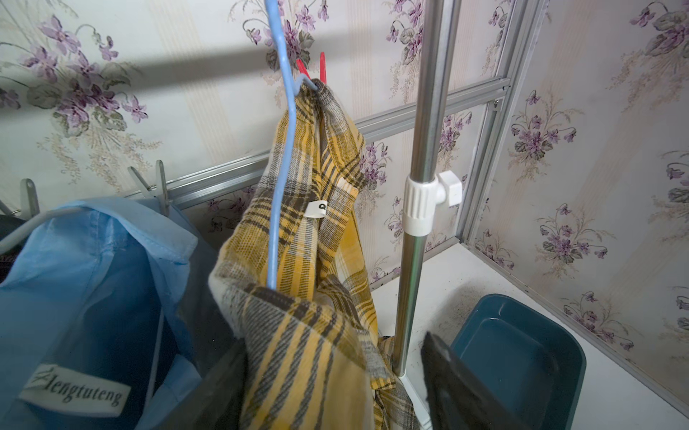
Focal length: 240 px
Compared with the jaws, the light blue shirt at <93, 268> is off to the left.
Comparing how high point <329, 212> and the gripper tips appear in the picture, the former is higher.
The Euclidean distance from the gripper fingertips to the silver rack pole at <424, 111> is 5.8 inches.
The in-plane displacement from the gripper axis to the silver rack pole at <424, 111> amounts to 2.3 inches right and 2.8 inches up.
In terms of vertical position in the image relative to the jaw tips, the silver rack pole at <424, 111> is further up.
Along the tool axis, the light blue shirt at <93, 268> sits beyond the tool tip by 2.0 inches.
